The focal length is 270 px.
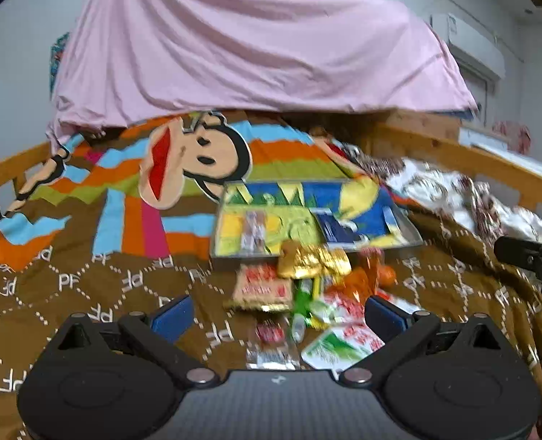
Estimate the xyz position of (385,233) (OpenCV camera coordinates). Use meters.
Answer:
(0.221, 0.025, 0.485)

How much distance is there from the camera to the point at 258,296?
1.023 feet

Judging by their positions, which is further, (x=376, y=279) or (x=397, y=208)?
(x=397, y=208)

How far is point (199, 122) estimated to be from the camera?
72.7 cm

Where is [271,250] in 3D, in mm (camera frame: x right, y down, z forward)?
(1, 51, 447)

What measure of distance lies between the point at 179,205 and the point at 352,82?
0.672 m

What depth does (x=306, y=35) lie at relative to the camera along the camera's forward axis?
0.732m

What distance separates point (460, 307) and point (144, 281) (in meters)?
0.426

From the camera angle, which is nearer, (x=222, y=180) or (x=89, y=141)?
(x=222, y=180)

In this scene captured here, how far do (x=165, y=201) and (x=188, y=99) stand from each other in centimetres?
40.4

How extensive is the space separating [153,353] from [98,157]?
833 mm

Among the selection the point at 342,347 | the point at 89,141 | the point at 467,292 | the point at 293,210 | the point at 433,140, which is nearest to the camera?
the point at 342,347

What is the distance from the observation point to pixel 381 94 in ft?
2.561

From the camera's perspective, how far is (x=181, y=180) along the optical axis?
59.0 cm

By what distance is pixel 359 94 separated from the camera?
0.799 metres

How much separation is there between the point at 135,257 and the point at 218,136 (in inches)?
18.11

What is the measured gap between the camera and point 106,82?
0.736 metres

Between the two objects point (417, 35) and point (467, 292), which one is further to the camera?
point (417, 35)

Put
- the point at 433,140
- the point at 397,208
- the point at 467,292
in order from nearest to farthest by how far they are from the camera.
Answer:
the point at 467,292
the point at 397,208
the point at 433,140

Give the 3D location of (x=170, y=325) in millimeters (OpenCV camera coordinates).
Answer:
(-45, 46, 107)

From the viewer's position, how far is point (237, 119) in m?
0.770

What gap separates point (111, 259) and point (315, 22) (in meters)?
0.901

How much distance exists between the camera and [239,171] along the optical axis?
0.658 metres
